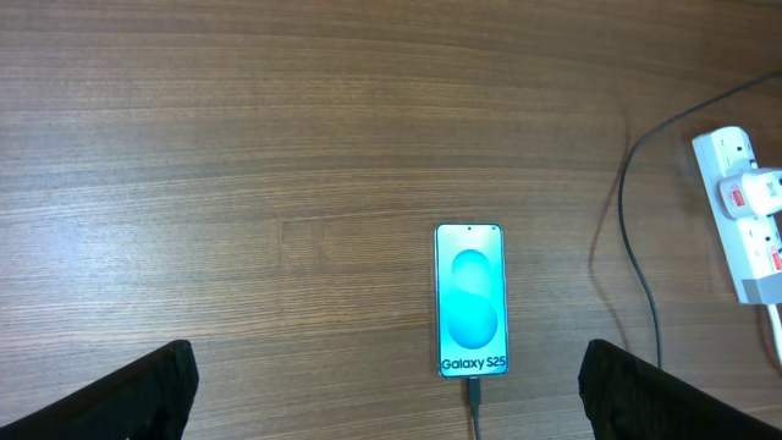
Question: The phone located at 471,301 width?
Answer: 0.069 m

